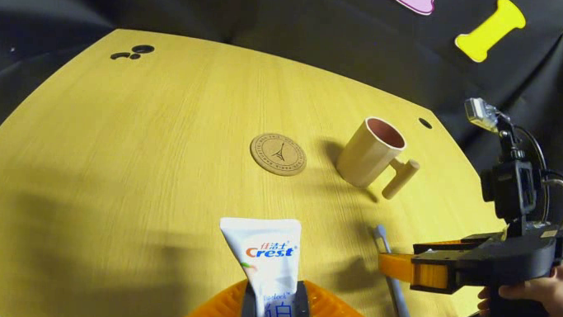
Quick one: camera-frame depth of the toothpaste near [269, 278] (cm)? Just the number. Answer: 11.7
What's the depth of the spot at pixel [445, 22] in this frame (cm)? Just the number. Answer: 54.7
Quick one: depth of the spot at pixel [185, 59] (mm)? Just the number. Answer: 526
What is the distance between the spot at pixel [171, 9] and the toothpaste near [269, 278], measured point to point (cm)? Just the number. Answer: 68.8
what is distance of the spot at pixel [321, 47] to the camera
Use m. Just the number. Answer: 0.660
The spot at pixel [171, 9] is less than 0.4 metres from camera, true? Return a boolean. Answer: false
